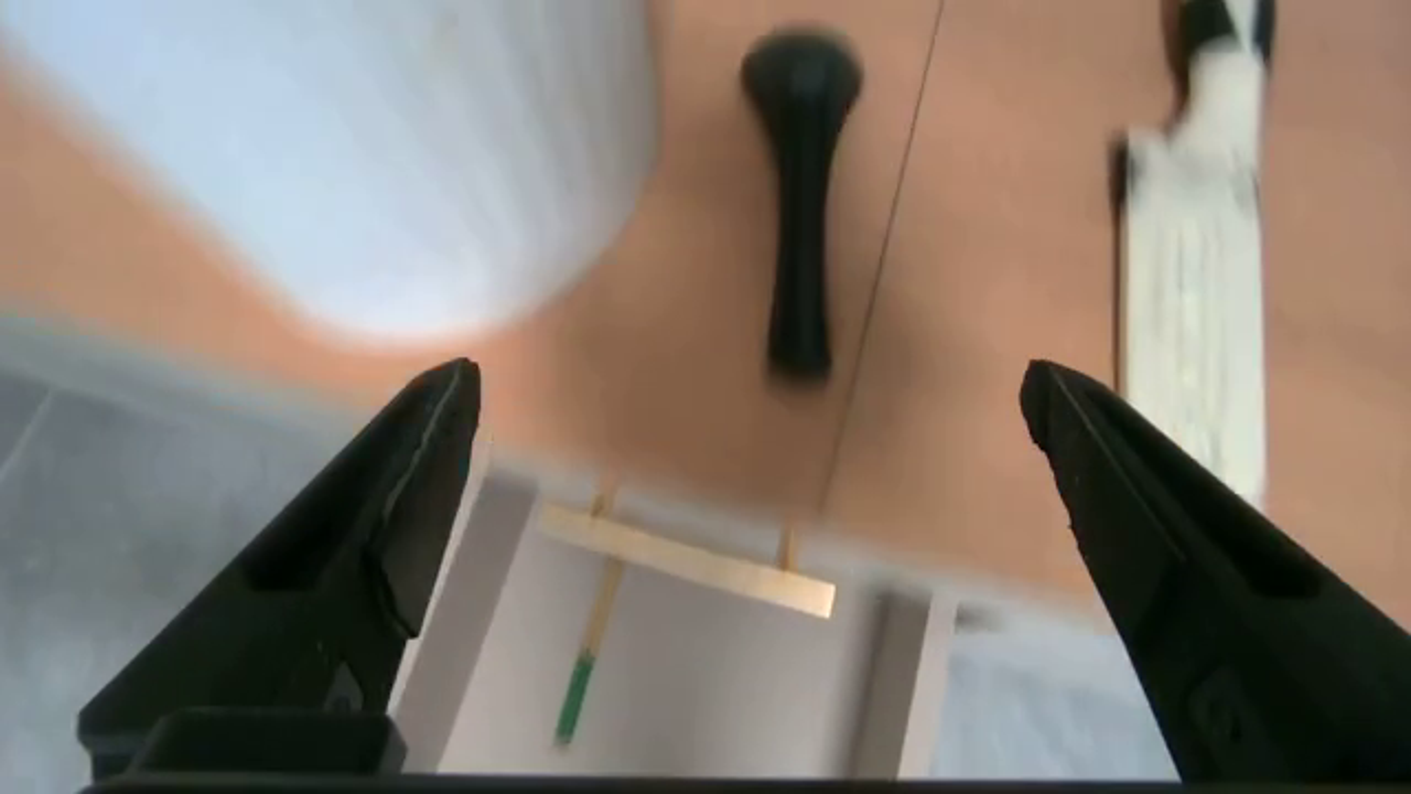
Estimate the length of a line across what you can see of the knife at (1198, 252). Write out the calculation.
Actual size ≈ 4.6 cm
Edges: (1113, 252), (1259, 253)
Size in pixels = √((1259 - 1113)² + (253 - 252)²) = 146 px
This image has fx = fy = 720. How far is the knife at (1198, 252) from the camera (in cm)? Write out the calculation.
Depth = focal length · actual size / size in pixels = 720 · 4.6 / 146 = 22.7 cm
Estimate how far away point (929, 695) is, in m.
0.45
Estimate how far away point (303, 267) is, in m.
0.19
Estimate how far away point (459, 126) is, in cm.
17.4
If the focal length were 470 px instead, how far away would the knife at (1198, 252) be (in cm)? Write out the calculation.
Depth = focal length · actual size / size in pixels = 470 · 4.6 / 146 = 14.8 cm
